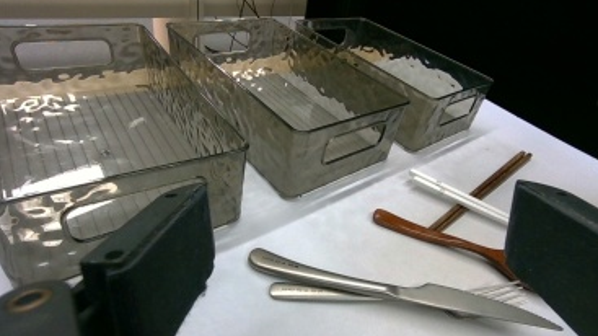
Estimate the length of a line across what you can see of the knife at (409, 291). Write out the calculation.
Actual size ≈ 22.3 cm
Endpoints: (250, 259), (549, 320)
Size in the image = √((549 - 250)² + (320 - 259)²) = 305 px
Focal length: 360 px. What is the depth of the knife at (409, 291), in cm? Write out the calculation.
Depth = focal length × actual size / size in the image = 360 × 22.3 / 305 = 26.3 cm
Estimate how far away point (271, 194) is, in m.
0.330
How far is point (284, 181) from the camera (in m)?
0.320
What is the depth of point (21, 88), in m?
0.366
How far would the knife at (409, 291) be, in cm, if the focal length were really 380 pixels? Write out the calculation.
Depth = focal length × actual size / size in the image = 380 × 22.3 / 305 = 27.8 cm
